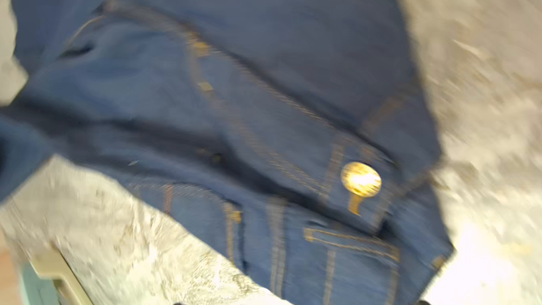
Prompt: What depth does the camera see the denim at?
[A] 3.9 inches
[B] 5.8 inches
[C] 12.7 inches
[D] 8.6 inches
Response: D

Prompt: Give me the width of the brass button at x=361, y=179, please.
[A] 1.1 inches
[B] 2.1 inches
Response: A

